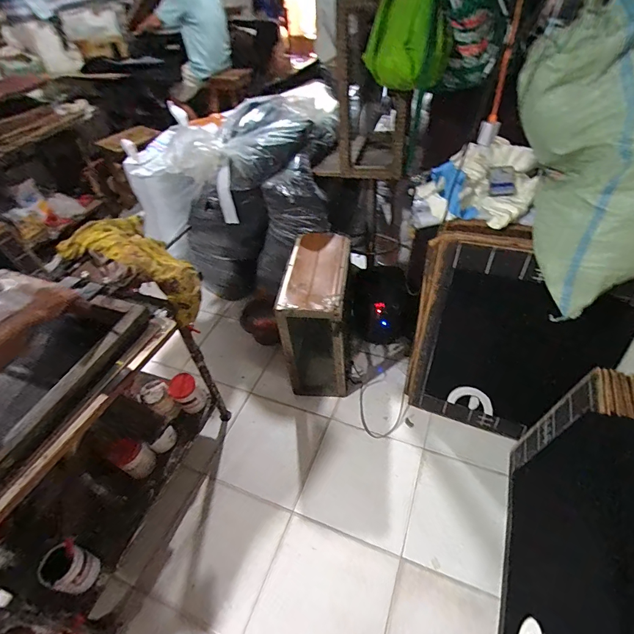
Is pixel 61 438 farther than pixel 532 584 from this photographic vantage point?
No

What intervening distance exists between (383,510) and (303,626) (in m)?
0.437

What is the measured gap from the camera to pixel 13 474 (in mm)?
785

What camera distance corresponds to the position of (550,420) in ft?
3.979

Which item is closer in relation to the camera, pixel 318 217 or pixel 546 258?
pixel 546 258

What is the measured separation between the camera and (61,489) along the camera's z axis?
1.261 m

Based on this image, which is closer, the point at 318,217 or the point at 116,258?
the point at 116,258

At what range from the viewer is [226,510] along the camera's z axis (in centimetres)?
139.7

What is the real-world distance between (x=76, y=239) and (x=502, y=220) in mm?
1360

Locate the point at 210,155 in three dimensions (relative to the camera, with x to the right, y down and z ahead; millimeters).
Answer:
(-485, -734, 1678)

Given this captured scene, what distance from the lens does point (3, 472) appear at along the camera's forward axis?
769 mm

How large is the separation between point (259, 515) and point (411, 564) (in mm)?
556

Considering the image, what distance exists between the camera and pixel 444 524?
1.316m

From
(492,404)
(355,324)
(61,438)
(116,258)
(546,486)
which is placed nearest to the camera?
(61,438)

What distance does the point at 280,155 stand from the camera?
5.139 feet

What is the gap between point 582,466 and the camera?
97.4 cm

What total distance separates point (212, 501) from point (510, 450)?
1.168 metres

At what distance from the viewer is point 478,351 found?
1441 millimetres

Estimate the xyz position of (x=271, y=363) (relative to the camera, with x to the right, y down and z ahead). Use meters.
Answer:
(-0.225, 0.228, 1.825)

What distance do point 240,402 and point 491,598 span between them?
1.178 metres

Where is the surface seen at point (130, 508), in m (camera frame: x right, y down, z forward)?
(-0.616, 0.632, 1.218)

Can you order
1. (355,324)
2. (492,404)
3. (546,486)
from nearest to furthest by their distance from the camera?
(546,486) → (492,404) → (355,324)

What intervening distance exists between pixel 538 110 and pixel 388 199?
3.645 ft
